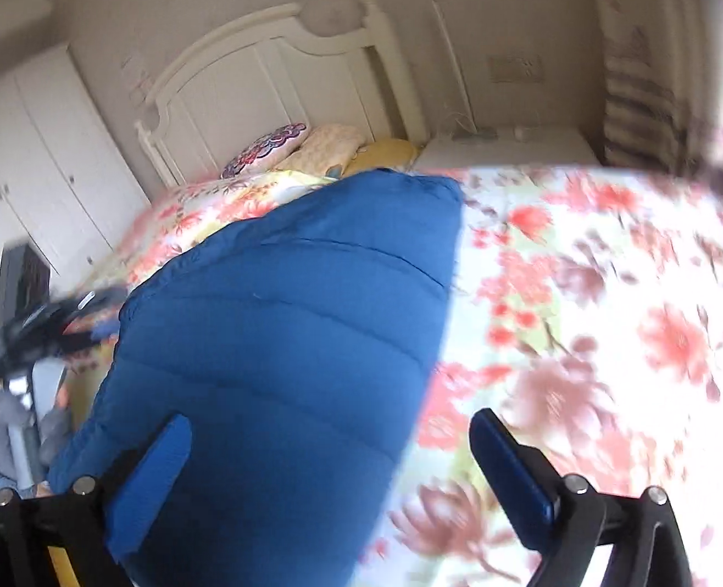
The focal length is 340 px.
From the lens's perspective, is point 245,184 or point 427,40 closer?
point 245,184

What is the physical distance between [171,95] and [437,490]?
1738 millimetres

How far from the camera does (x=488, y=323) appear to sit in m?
0.238

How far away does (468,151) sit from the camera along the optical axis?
817 mm

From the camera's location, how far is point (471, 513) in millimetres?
143

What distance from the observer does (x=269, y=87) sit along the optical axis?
1.088 meters

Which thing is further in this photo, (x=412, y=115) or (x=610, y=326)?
(x=412, y=115)

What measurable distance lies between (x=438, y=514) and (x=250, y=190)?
557mm

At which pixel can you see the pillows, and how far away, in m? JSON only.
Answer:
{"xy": [309, 146], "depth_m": 0.985}

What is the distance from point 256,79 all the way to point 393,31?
1.828 feet

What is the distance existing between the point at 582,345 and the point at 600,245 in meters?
0.118

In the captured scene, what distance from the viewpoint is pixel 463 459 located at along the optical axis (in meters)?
0.167

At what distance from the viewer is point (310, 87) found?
3.451ft

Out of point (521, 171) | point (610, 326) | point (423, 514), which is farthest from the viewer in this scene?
point (521, 171)

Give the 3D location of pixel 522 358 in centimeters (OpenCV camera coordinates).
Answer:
(10.9, 4.2, 20.7)

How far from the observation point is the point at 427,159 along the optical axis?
83.8 centimetres

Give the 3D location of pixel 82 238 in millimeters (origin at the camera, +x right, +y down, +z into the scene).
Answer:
(-1742, -387, 1587)

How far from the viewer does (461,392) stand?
0.202 metres

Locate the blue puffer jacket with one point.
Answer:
(288,374)
